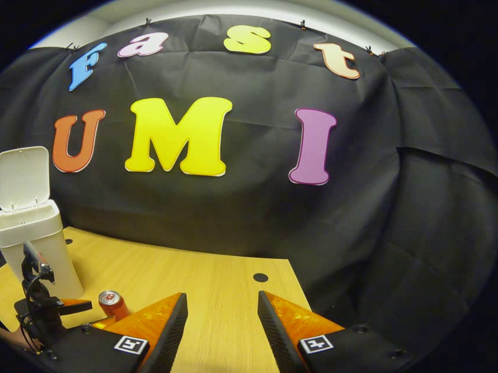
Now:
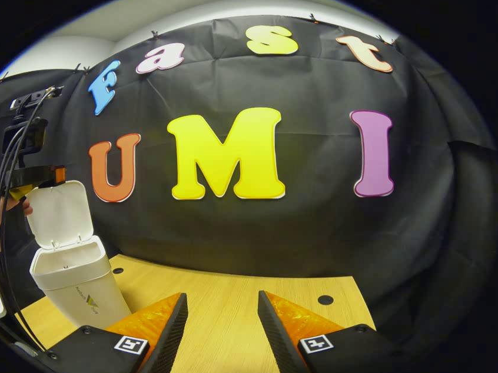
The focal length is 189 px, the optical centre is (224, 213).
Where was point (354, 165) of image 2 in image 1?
[291, 155]
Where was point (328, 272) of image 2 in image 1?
[262, 252]
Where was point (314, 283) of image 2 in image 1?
[250, 262]
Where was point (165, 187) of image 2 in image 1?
[119, 159]
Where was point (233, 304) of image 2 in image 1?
[172, 278]
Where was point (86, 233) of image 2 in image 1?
[43, 197]
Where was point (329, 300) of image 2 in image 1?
[264, 278]
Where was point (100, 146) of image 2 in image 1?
[67, 119]
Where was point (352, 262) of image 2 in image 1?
[285, 244]
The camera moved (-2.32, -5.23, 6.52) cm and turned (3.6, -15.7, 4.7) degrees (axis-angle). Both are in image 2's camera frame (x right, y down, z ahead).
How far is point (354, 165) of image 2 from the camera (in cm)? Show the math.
Same point in image 1: (291, 155)
Lens distortion: too large to triangulate
Depth by eye ≈ 45.0 cm
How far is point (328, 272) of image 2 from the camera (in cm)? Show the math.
Same point in image 1: (262, 252)
Lens distortion: too large to triangulate
Depth by eye ≈ 62.4 cm
